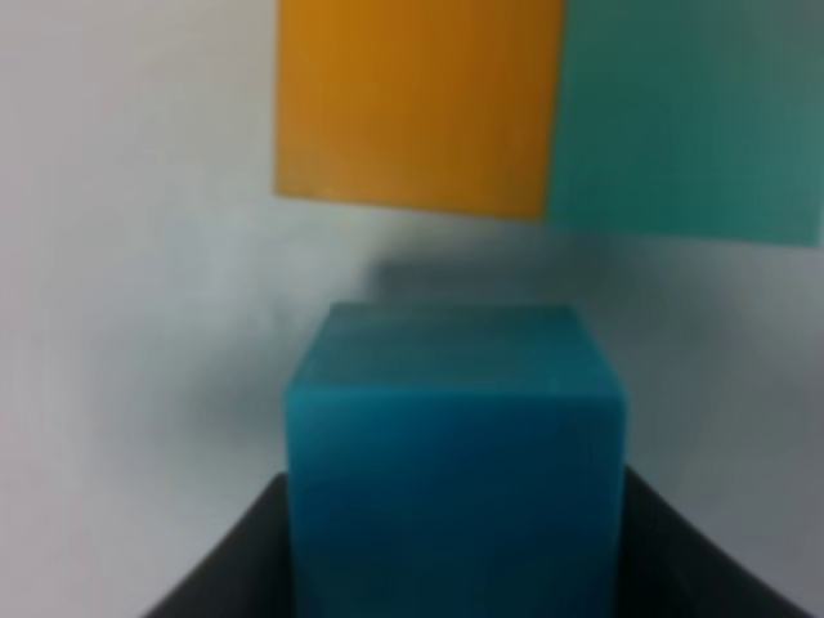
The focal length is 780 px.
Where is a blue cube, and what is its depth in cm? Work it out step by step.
Position in the image: (455, 437)
Opposite edges: (289, 460), (623, 460)
Size in the image = 623 - 289 = 334 px
Real size ≈ 4.2 cm
Distance = focal length * real size / size in the image = 780 * 4.2 / 334 = 9.8 cm
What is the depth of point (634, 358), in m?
0.161
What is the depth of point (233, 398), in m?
0.165
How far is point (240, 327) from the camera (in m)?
0.163
